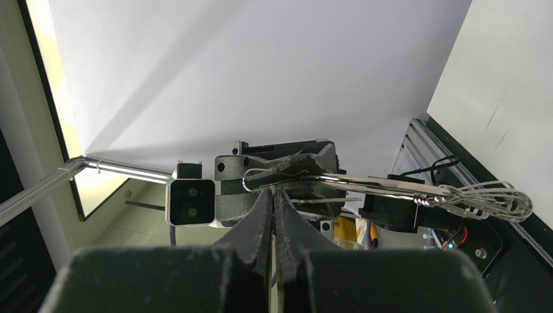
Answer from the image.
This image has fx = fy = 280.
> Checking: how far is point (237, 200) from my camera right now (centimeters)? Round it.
Somewhere near 22 centimeters.
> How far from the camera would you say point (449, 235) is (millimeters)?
Close to 441 millimeters.
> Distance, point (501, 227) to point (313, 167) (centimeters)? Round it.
About 34 centimeters apart.
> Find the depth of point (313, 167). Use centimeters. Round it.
Its depth is about 15 centimeters.
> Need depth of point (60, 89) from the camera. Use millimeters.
Close to 2082 millimeters.
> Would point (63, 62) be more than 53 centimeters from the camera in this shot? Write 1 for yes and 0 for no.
1
